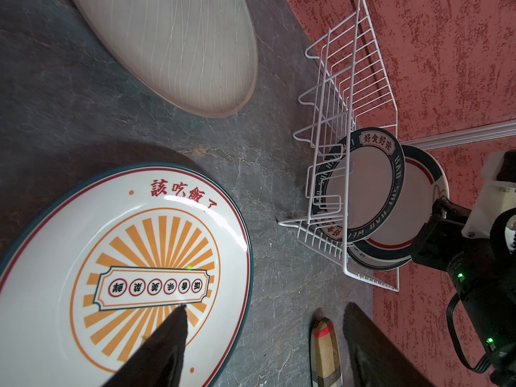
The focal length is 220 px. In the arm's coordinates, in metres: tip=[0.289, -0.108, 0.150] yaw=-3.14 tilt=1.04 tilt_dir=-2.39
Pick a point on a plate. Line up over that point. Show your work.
Plate: pixel (140, 245)
Where the gripper would land: (139, 276)
Gap right in the picture ≈ -0.002 m
Gap up in the picture ≈ 0.023 m
Picture right, in the arm's axes = (cos(yaw), sin(yaw)) = (cos(-3.14), sin(-3.14)) = (-1.000, -0.002)
Picture up, in the arm's axes = (-sin(yaw), cos(yaw)) = (0.002, -1.000)
Move = gap right × picture right + gap up × picture up = -0.002 × (-1.000, -0.002) + 0.023 × (0.002, -1.000) = (0.002, -0.023) m
New position = tip + move = (0.289, -0.108) + (0.002, -0.023) = (0.291, -0.131) m
Distance to move = √(0.002² + (-0.023)²) = 0.023 m
Lined up to begin with (within 0.02 m)? 0.023 ≥ 0.02, so no
